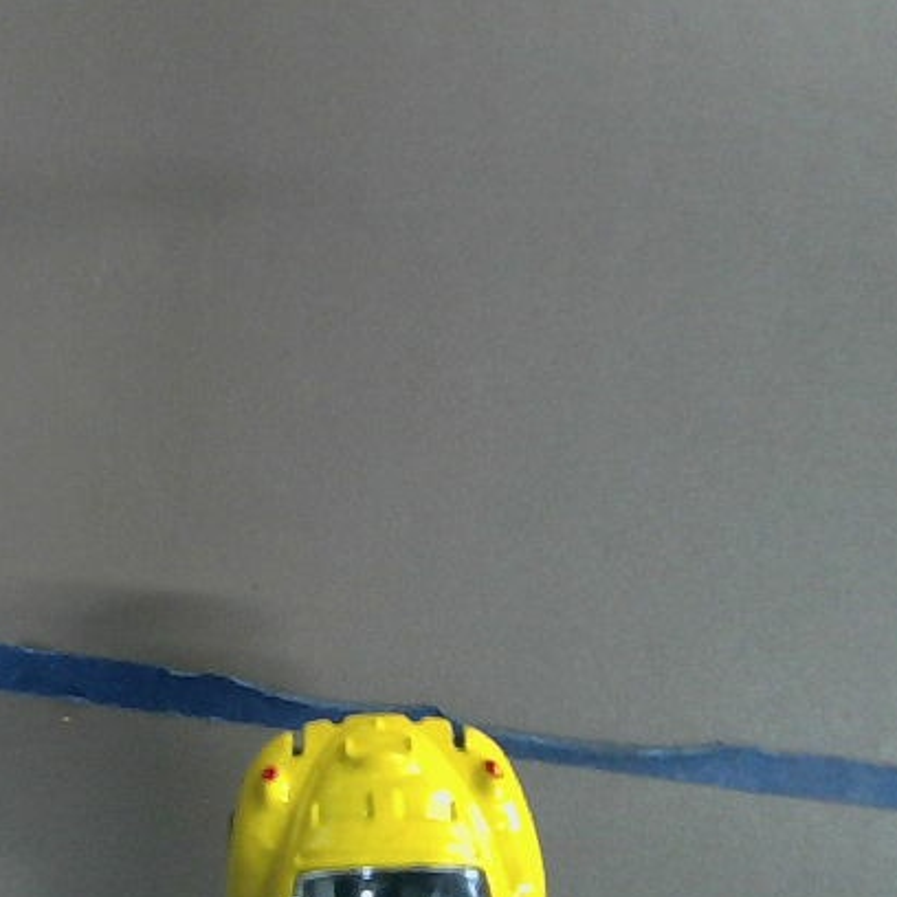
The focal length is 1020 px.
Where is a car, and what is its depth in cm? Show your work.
Pixel: (388, 873)
Edges: (229, 872), (544, 872)
Apparent size = 544 - 229 = 315 px
True size ≈ 4.8 cm
Distance from the camera = focal length · true size / apparent size = 1020 · 4.8 / 315 = 15.5 cm
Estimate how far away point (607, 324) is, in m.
0.224
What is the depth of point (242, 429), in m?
0.223
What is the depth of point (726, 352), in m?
0.224
